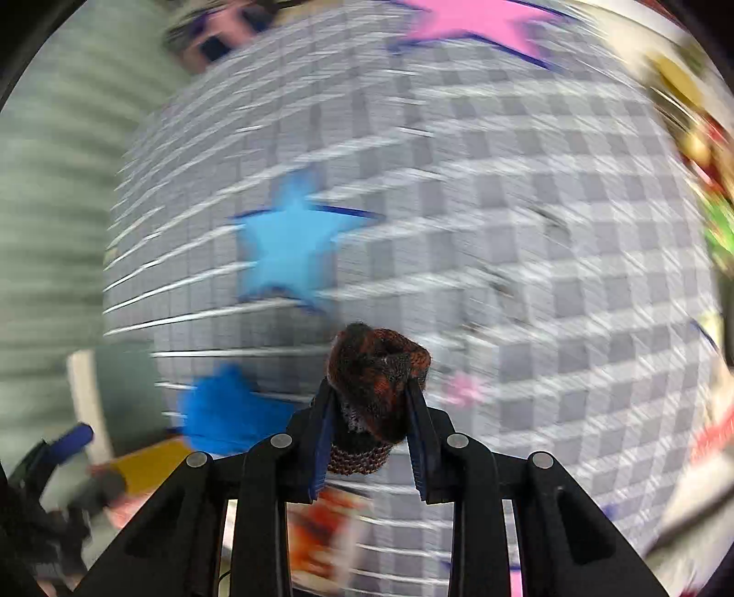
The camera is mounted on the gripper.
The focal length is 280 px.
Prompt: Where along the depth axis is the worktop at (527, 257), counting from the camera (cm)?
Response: 15.0

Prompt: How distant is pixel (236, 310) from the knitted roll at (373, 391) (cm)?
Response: 16.3

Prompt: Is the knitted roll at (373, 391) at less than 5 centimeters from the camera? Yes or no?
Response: no

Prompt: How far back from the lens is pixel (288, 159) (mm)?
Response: 201

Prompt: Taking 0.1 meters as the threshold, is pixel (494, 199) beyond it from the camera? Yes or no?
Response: yes

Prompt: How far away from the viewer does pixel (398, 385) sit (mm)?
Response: 107

